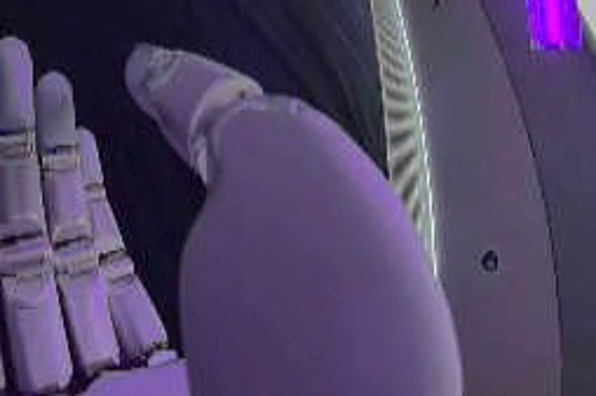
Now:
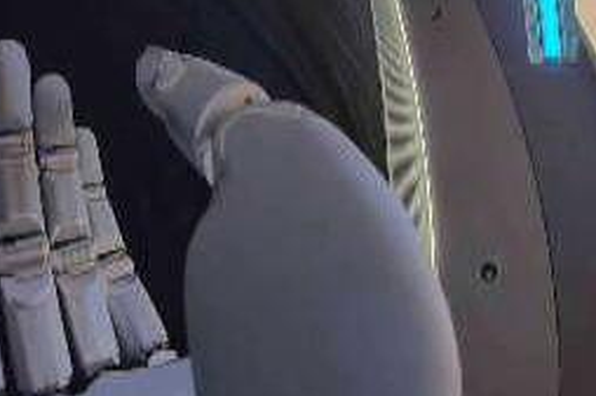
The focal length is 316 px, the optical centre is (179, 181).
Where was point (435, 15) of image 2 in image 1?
[434, 5]
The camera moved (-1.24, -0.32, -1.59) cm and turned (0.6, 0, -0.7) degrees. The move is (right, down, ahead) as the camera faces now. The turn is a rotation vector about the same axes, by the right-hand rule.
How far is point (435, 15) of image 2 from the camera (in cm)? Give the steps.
In image 1: (434, 5)
Lens distortion: too large to triangulate
Estimated depth ≈ 144.2 cm
